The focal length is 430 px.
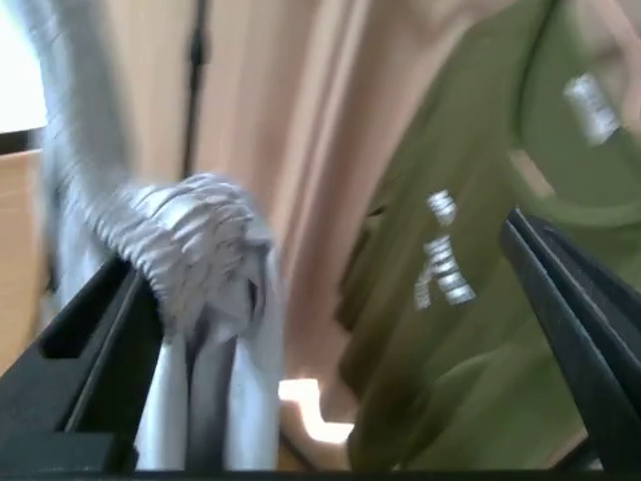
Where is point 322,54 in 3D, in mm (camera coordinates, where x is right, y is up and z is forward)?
(3, 292, 677)

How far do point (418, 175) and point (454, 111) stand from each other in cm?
10.4

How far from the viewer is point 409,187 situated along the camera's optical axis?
1.921 ft

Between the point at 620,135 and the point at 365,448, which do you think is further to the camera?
the point at 365,448

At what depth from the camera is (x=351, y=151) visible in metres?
0.75

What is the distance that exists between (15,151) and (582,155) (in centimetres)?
203.6

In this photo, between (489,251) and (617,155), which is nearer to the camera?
(617,155)

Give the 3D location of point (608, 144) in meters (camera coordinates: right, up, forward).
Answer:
(0.186, 0.062, 0.279)

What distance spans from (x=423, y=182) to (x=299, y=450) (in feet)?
2.74

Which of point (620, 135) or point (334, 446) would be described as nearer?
point (620, 135)

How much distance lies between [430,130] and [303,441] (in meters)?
0.89

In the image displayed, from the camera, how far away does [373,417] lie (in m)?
0.58

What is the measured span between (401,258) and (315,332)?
1.675 ft

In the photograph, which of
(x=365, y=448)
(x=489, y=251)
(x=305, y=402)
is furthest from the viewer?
(x=305, y=402)

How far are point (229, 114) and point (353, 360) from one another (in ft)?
1.81

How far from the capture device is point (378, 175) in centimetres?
74.4

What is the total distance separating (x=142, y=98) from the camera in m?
1.06

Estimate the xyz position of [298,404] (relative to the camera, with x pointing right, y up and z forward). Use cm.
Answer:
(-6.0, -44.9, 117.8)

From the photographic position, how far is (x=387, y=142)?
0.71 m

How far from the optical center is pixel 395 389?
0.52m

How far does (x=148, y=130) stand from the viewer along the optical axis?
109.9 cm

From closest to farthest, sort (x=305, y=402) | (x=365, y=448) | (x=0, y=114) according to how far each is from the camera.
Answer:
(x=365, y=448), (x=305, y=402), (x=0, y=114)

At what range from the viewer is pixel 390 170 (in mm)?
648
